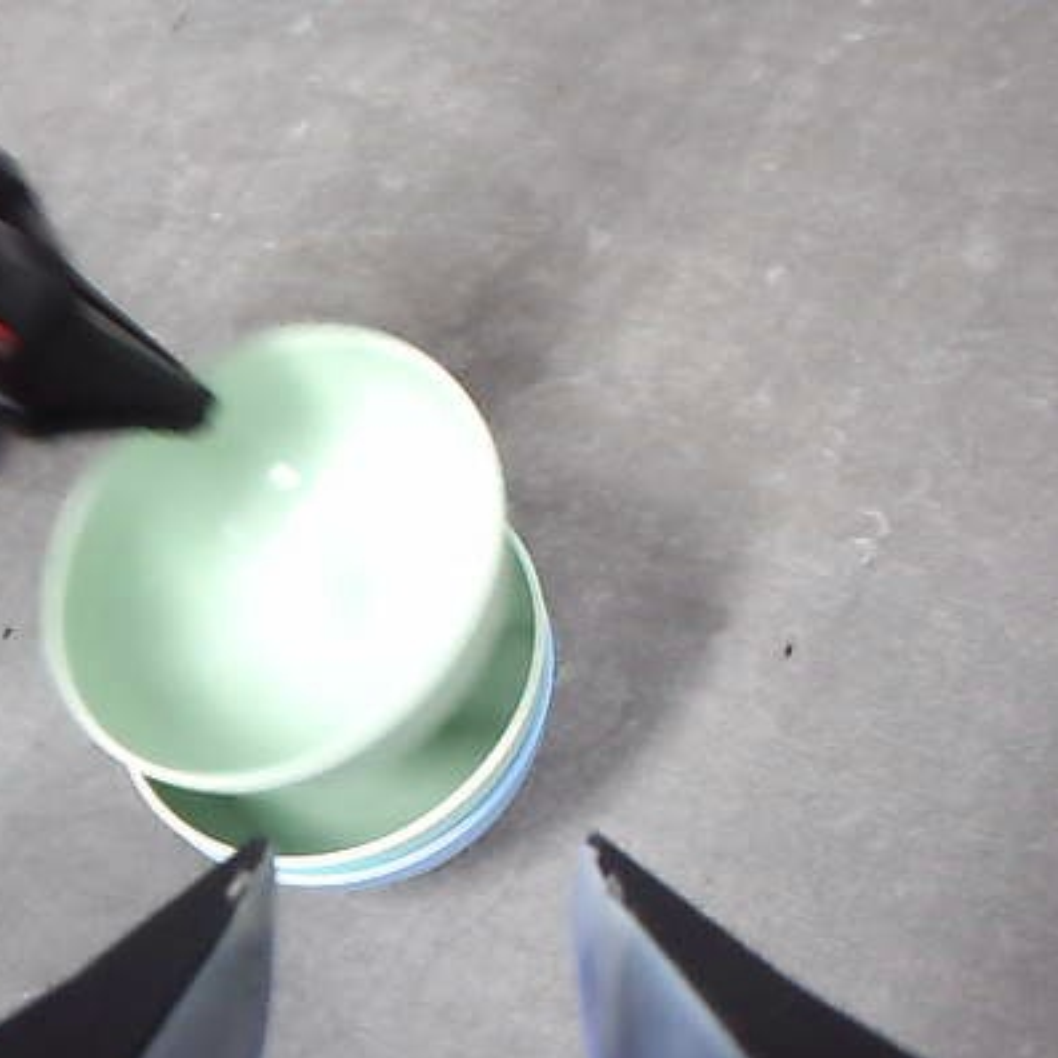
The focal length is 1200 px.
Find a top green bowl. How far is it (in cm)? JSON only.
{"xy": [275, 600], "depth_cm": 36.1}
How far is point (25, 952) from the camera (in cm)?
41.3
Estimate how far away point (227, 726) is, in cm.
33.8
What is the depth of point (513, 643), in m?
0.36
